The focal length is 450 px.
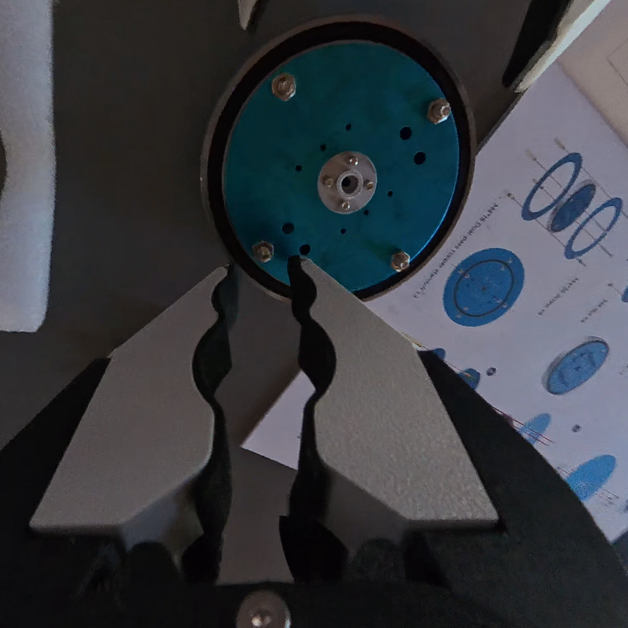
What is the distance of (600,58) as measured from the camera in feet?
0.586

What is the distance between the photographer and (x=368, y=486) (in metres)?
0.070

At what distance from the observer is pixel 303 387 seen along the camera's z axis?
0.705 ft

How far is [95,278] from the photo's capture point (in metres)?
0.165

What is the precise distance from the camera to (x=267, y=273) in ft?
0.513

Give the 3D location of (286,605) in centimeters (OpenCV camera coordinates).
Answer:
(-0.4, 3.3, 5.2)

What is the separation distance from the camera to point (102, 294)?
0.554 feet

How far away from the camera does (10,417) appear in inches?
7.10

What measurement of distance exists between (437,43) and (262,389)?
155 mm

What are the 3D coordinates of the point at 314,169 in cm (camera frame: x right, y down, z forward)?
(-0.1, -4.7, 14.5)

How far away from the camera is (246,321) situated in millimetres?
192

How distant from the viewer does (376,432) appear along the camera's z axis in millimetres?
80

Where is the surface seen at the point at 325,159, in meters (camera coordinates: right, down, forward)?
(0.002, -0.050, 0.144)
